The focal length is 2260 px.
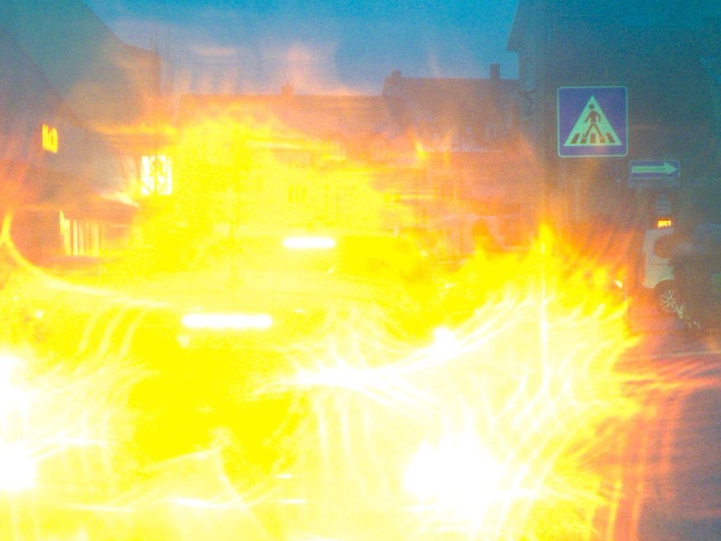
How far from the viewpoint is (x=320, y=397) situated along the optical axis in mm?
6074

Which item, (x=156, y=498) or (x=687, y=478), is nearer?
(x=156, y=498)

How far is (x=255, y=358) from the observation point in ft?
20.5

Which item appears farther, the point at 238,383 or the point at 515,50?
the point at 515,50

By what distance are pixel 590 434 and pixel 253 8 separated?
12682 mm

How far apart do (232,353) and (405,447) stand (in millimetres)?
573

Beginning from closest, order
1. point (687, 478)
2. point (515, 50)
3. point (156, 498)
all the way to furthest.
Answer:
1. point (156, 498)
2. point (687, 478)
3. point (515, 50)

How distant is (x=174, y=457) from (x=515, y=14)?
18506 mm

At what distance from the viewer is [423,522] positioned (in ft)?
19.8

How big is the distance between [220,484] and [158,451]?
0.21m

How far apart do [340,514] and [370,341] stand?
509 mm

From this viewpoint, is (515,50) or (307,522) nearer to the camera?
(307,522)

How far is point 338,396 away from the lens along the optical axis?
603 cm

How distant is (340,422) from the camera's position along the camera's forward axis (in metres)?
6.03

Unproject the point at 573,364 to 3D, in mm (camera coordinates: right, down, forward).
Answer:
(2287, 994, 24165)

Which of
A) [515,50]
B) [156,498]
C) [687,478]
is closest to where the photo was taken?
[156,498]

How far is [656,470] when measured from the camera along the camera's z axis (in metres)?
14.9

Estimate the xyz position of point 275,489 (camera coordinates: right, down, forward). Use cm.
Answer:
(-23, 58, 596)

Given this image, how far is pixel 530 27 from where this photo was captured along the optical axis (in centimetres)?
2404

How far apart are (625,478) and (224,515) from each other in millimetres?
8884

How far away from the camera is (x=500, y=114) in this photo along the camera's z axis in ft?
79.7

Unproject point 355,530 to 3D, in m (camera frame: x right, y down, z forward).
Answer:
(-0.01, 0.68, 5.98)

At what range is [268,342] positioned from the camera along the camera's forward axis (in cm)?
643
